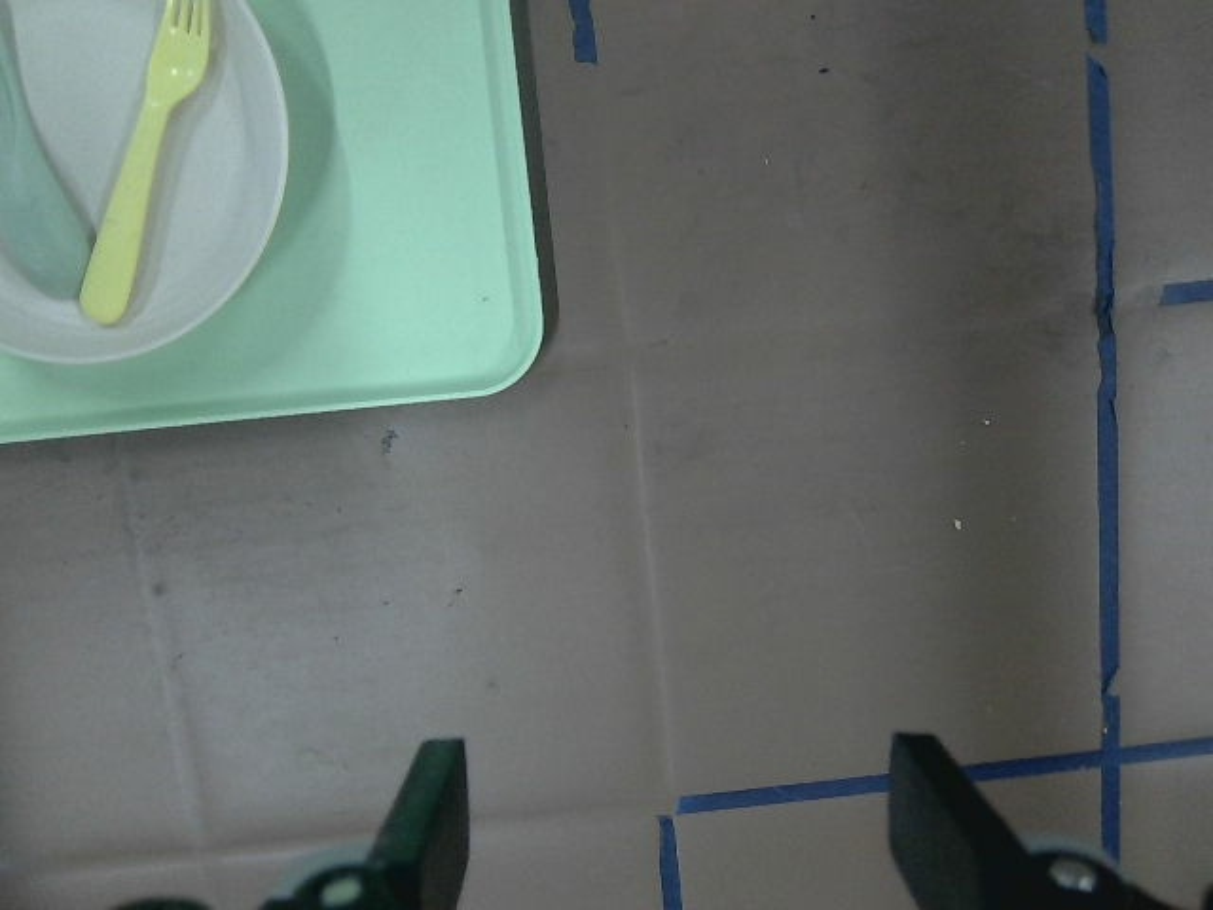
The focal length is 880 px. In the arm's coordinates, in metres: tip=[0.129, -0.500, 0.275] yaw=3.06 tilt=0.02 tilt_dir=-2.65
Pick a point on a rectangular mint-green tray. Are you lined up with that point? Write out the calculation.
Rectangular mint-green tray: at (393, 289)
Going straight down, the gripper lands at: (629, 523)
Offset right in the image ≈ -0.108 m
Offset up in the image ≈ 0.116 m
Image right, in the arm's axes = (cos(yaw), sin(yaw)) = (cos(3.06), sin(3.06)) = (-0.997, 0.082)
Image up, in the arm's axes = (-sin(yaw), cos(yaw)) = (-0.082, -0.997)
Move = offset right × image right + offset up × image up = -0.108 × (-0.997, 0.082) + 0.116 × (-0.082, -0.997) = (0.098, -0.125) m
Goal = tip + move = (0.129, -0.500) + (0.098, -0.125) = (0.227, -0.625) m
Length of the move = √(0.098² + (-0.125)²) = 0.159 m
Lined up (within 0.02 m)? 0.159 ≥ 0.02, so no
